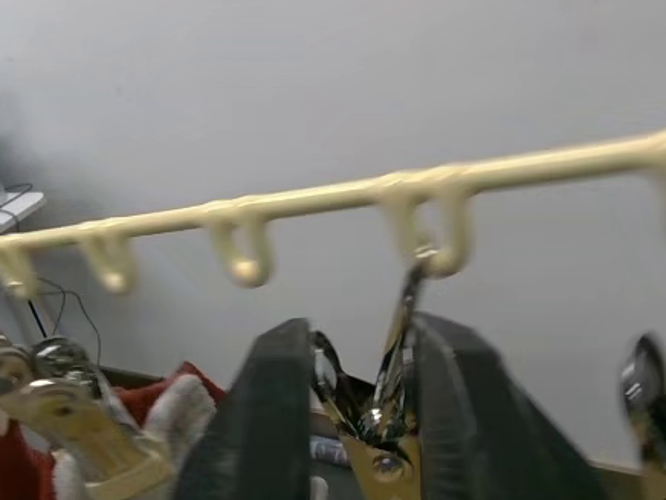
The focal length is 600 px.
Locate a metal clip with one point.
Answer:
(381,441)

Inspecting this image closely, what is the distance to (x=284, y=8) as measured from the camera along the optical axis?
81.0 centimetres

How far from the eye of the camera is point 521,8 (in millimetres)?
711

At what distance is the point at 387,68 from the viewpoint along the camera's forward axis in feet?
2.624

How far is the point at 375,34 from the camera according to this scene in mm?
785

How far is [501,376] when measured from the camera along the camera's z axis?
0.080 m

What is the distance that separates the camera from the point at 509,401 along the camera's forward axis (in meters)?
0.075

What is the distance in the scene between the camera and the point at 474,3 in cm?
72.6
